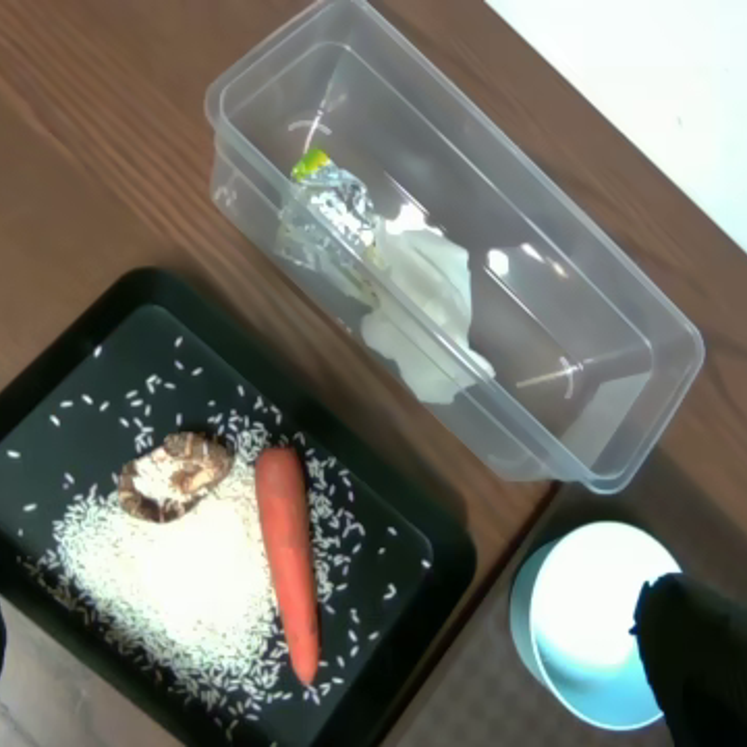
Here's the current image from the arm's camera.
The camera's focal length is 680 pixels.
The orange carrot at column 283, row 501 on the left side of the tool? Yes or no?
yes
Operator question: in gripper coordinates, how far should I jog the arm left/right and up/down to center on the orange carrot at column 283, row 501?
left: 2.3 centimeters / down: 16.4 centimeters
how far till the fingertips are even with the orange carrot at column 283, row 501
roughly 24.6 centimeters
